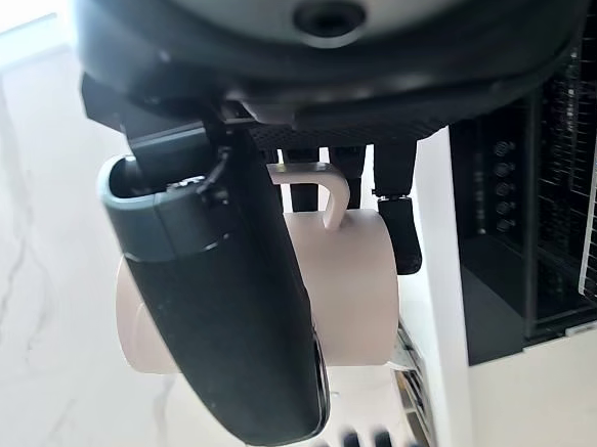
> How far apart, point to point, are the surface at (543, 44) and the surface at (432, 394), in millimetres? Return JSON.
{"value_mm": 602}
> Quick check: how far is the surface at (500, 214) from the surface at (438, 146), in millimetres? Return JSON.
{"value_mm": 147}
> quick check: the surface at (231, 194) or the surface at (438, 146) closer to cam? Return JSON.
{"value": "surface at (231, 194)"}
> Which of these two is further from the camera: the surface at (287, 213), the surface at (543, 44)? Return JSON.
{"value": "surface at (287, 213)"}
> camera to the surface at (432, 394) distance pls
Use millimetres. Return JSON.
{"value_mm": 519}
